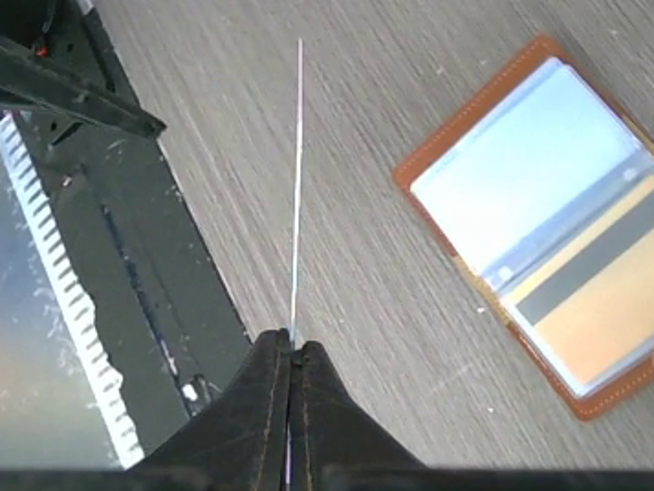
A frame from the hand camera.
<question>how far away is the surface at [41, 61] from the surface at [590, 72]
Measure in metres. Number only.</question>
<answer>0.276</answer>
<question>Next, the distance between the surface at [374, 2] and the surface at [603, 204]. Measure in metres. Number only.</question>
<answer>0.169</answer>
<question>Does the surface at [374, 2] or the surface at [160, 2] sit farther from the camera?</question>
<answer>surface at [160, 2]</answer>
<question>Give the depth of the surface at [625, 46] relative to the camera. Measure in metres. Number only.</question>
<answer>0.340</answer>
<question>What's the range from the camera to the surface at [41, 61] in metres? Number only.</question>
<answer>0.145</answer>
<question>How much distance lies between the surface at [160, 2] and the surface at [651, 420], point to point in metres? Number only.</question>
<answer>0.382</answer>
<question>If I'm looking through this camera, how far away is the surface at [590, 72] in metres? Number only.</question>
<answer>0.346</answer>
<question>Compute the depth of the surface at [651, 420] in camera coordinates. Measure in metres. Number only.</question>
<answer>0.322</answer>
